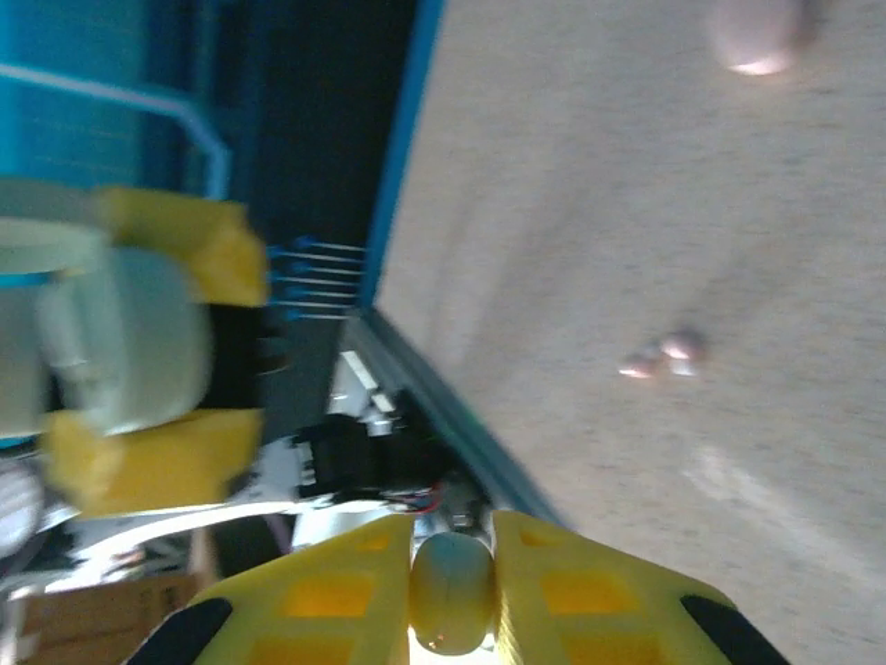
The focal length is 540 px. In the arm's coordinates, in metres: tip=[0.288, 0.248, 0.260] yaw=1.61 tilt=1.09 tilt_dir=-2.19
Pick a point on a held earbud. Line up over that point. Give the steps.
Held earbud: at (453, 593)
Spot straight below the gripper: (453, 539)
Offset right in the image ≈ 0.010 m
Offset up in the image ≈ -0.004 m
Image right, in the arm's axes = (cos(yaw), sin(yaw)) = (cos(1.61), sin(1.61)) = (-0.039, 0.999)
Image up, in the arm's axes = (-sin(yaw), cos(yaw)) = (-0.999, -0.039)
Move = offset right × image right + offset up × image up = 0.010 × (-0.039, 0.999) + (-0.004) × (-0.999, -0.039) = (0.004, 0.010) m
New position = tip + move = (0.288, 0.248) + (0.004, 0.010) = (0.292, 0.258) m
Length of the move = √(0.004² + 0.010²) = 0.011 m
Lined up already (within 0.02 m)? 0.011 < 0.02, so yes
